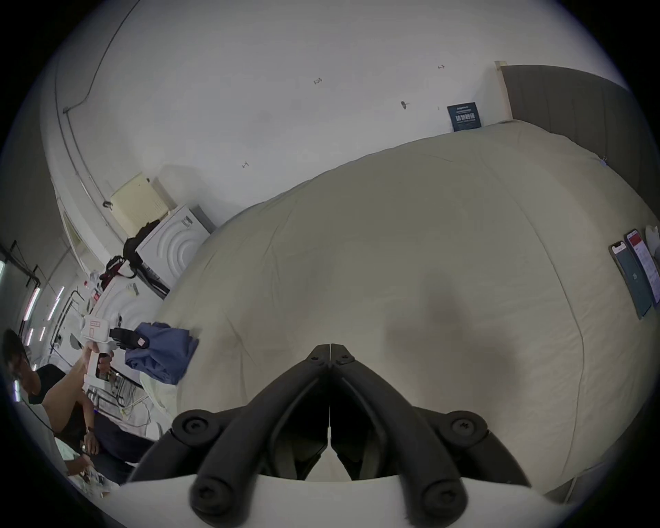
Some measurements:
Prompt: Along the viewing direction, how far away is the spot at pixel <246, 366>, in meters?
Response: ~0.287 m

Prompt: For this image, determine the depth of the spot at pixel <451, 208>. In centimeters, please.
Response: ~32.4 cm

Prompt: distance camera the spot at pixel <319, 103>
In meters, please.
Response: ~0.769 m

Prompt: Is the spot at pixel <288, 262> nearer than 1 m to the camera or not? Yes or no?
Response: yes

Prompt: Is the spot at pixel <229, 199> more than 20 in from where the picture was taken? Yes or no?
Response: yes

